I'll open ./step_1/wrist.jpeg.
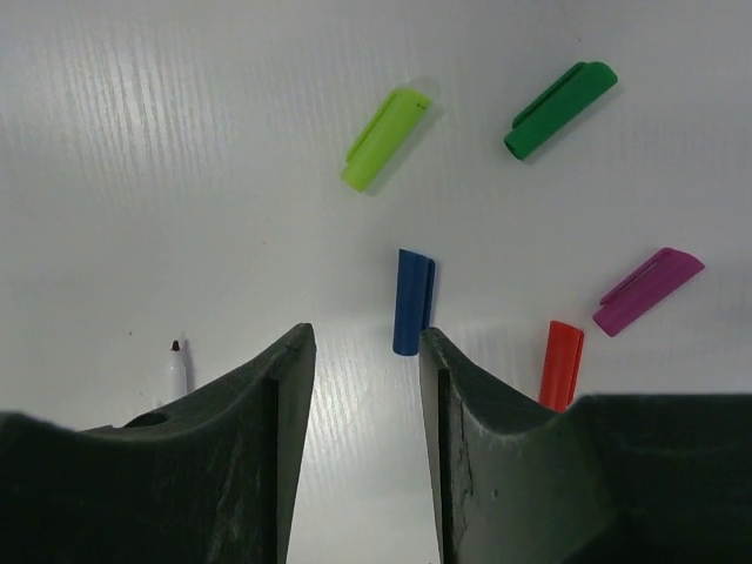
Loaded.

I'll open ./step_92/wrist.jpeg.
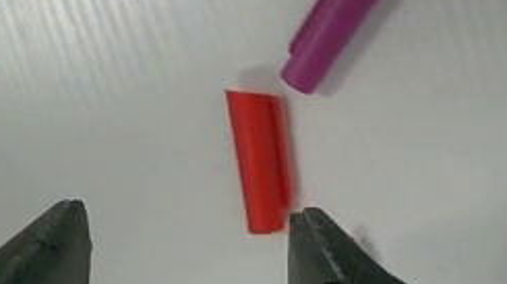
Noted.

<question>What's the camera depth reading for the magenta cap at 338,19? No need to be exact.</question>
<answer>The magenta cap at 338,19 has a depth from the camera of 0.22m.</answer>
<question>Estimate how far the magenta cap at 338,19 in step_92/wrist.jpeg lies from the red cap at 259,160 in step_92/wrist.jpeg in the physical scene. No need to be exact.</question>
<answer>distance from the red cap at 259,160 in step_92/wrist.jpeg to the magenta cap at 338,19 in step_92/wrist.jpeg is roughly 0.05m</answer>
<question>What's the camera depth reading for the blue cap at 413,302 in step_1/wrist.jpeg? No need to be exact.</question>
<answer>The blue cap at 413,302 in step_1/wrist.jpeg appears at a camera distance of 0.18m.</answer>
